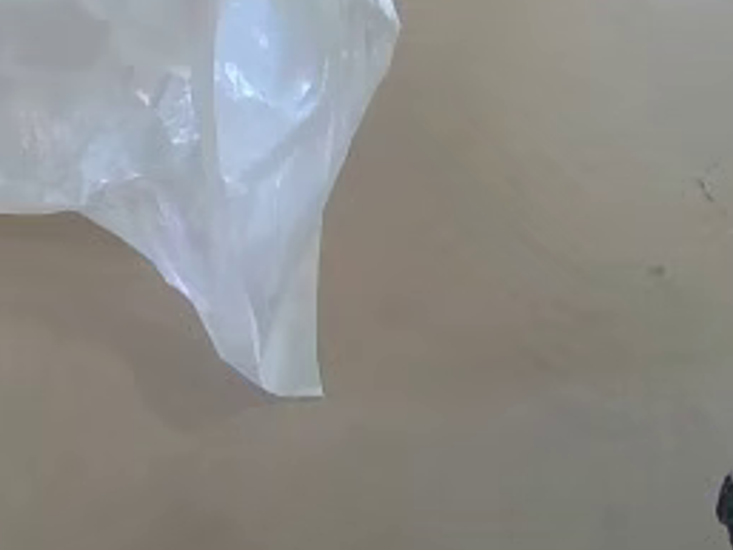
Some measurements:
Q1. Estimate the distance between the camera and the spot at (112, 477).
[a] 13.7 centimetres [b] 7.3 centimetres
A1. [a]

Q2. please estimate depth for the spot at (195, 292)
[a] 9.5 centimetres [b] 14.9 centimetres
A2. [b]

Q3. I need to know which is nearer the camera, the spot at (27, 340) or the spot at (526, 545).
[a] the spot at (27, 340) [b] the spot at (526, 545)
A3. [b]

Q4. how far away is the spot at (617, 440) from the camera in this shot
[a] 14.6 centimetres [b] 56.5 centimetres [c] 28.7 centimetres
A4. [a]

